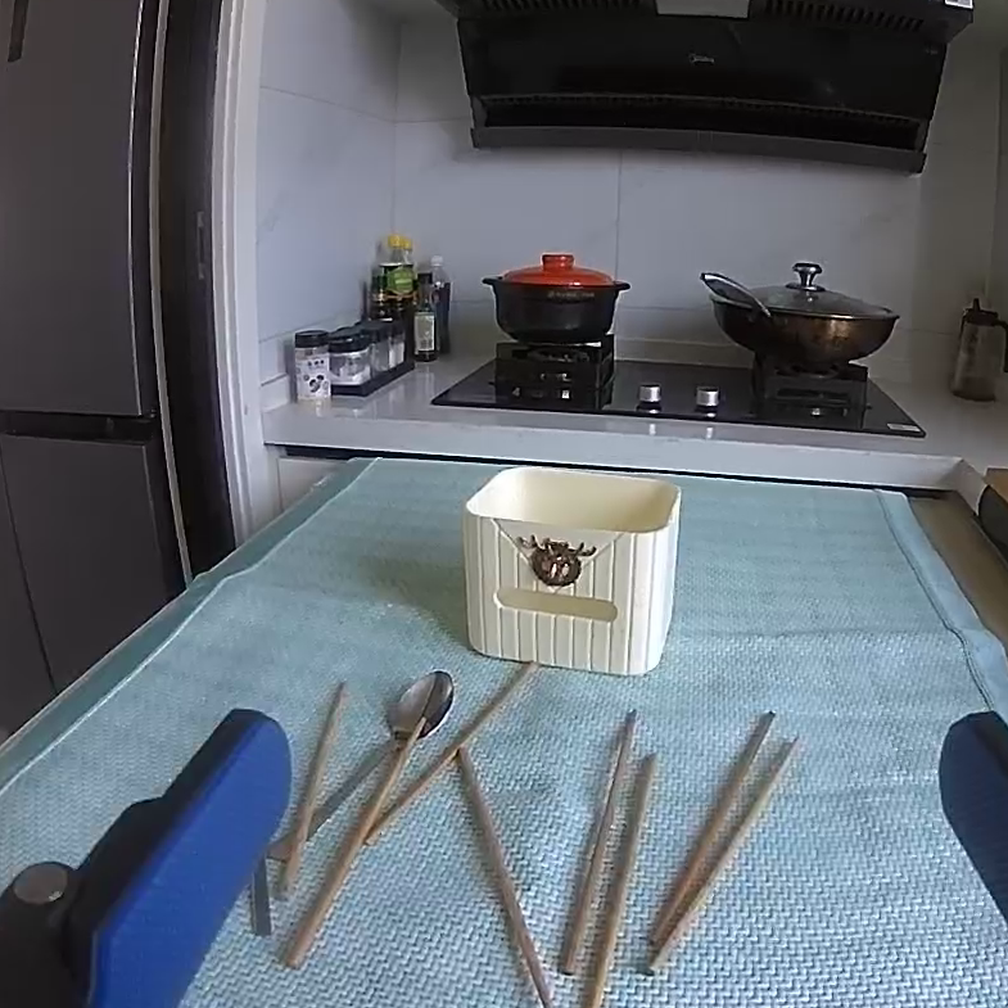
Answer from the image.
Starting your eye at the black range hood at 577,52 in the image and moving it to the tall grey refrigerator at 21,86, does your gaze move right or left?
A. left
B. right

A.

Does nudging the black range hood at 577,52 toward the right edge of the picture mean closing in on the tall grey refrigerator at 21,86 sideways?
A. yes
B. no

B.

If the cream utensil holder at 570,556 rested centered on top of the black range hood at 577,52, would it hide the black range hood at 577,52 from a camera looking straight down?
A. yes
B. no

B.

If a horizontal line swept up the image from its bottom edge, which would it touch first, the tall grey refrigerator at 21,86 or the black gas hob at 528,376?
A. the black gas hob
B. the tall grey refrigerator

A.

